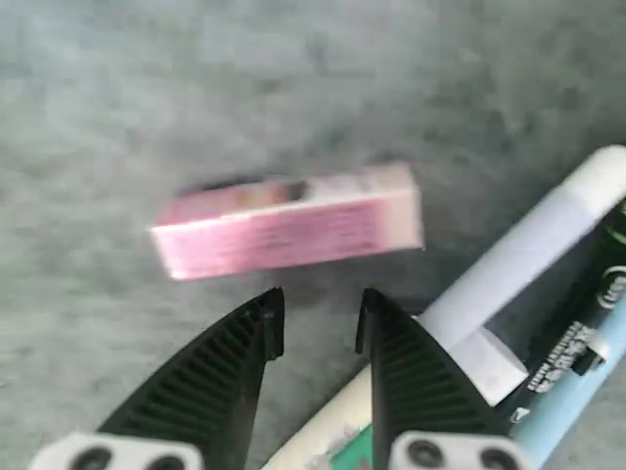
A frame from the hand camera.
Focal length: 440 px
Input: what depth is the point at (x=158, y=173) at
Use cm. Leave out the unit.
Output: 11.1
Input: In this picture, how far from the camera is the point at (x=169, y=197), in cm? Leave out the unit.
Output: 11.4
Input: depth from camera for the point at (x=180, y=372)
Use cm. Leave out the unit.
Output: 9.4
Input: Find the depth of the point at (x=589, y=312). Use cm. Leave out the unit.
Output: 12.3
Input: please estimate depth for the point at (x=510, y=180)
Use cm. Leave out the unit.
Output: 11.3
